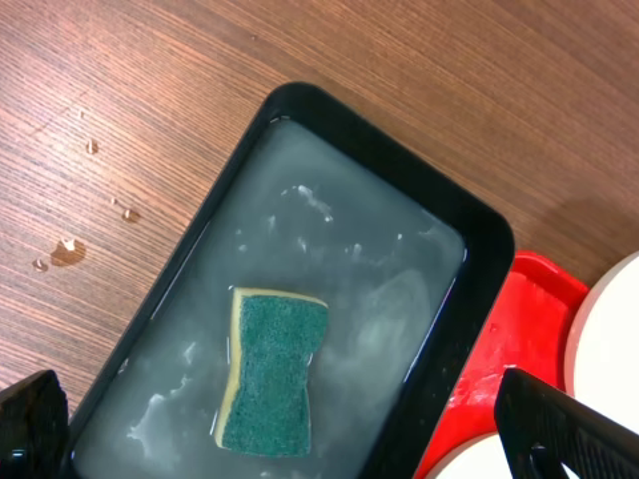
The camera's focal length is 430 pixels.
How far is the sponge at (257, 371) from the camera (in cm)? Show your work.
Actual span ≈ 4.5 cm
Endpoints: (230, 368), (306, 378)
Span in the image = √((306 - 230)² + (378 - 368)²) = 77 px
Distance from the camera = focal length × actual span / span in the image = 430 × 4.5 / 77 = 25.1 cm
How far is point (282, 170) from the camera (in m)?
0.29
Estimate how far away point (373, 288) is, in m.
0.29
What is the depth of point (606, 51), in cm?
36.0
